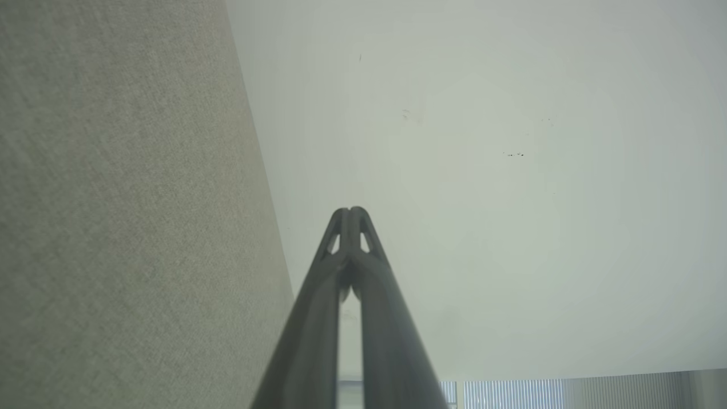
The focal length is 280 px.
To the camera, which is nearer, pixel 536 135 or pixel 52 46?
pixel 52 46

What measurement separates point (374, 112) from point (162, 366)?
509 millimetres

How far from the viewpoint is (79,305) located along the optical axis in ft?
0.453

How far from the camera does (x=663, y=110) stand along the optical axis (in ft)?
1.889

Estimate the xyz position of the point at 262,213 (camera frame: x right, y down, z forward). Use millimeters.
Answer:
(-144, 12, 399)

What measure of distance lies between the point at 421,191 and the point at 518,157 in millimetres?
233

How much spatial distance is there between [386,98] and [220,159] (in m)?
0.374

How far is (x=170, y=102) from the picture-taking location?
0.661 feet

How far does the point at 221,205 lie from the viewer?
276 mm

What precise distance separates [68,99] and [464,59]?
55.8 cm

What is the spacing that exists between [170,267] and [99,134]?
10.2 centimetres

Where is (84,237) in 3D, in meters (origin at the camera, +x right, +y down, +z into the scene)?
(-0.145, 0.017, 0.140)

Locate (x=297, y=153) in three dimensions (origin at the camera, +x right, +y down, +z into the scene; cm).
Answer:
(-14.6, -11.3, 61.7)

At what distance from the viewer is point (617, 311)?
879 millimetres

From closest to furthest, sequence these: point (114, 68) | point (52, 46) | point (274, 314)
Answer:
1. point (52, 46)
2. point (114, 68)
3. point (274, 314)

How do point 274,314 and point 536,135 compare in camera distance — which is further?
point 536,135

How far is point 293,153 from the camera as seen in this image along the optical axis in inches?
24.26

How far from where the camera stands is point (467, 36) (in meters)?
0.495

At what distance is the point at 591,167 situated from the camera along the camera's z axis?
0.658m

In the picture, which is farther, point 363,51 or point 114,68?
point 363,51

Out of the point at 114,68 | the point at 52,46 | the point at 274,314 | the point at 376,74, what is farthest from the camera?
the point at 376,74

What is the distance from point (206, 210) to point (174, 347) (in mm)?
111

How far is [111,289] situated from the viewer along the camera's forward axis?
156mm
